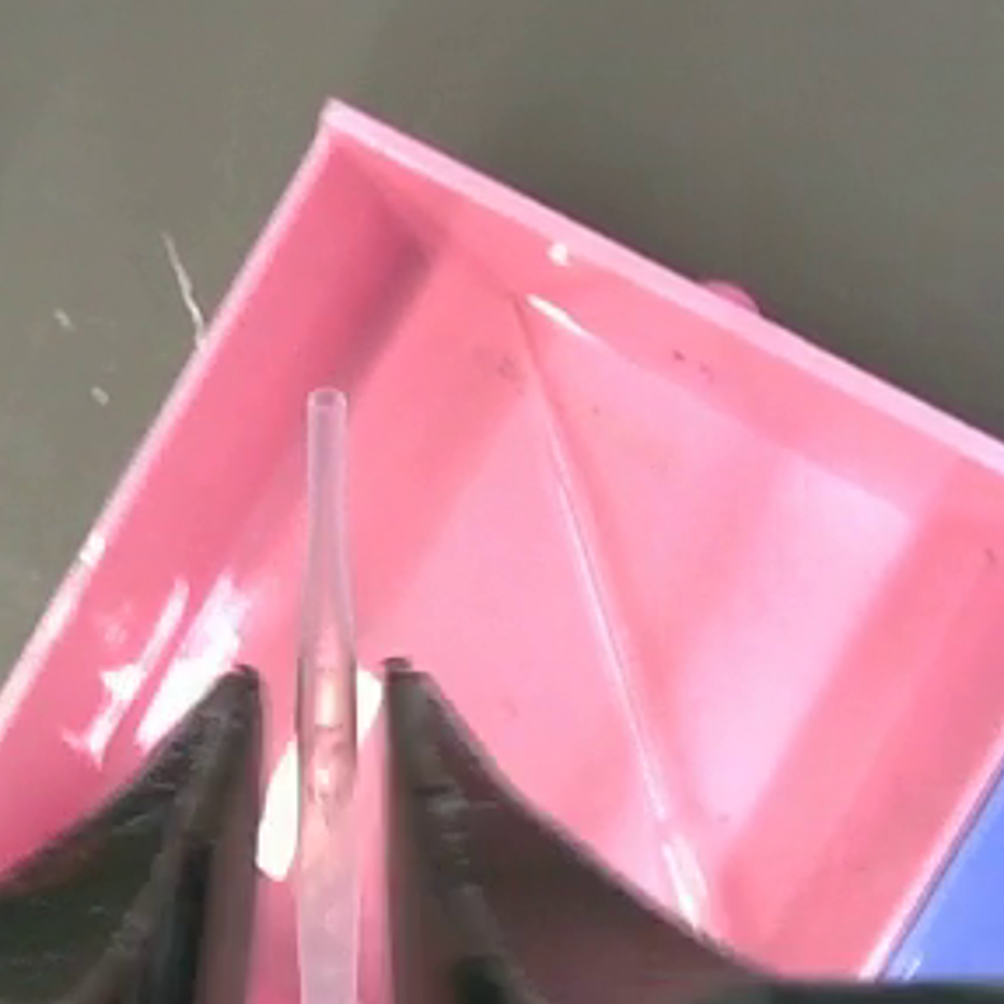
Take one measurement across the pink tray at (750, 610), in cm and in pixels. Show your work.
Real size ≈ 15.0 cm
Edge pixels: (118, 495), (898, 928)
Size in the image = sqrt((898 - 118)^2 + (928 - 495)^2) = 892 px
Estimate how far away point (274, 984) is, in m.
0.297
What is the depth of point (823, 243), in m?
0.294
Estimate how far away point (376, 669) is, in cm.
30.5
